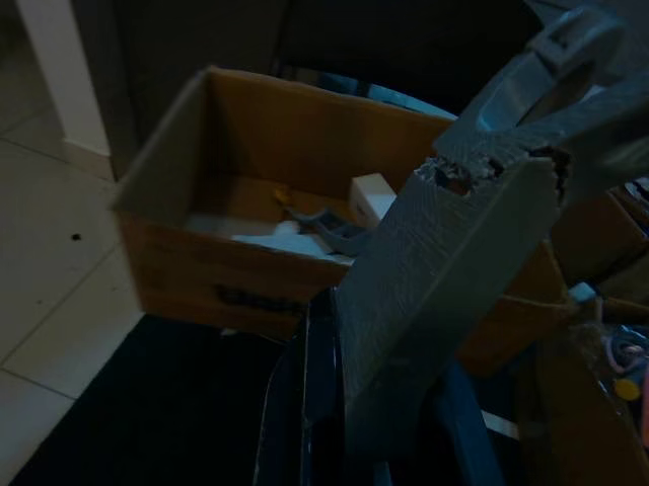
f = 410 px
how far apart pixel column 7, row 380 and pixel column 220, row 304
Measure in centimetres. 65.8cm.
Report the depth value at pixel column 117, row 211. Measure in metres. 0.322m.
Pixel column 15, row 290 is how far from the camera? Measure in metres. 0.879m.
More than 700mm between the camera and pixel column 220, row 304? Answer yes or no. No.
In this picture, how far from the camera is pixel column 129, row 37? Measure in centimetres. 92.0cm.
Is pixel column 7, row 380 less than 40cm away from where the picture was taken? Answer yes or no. No.
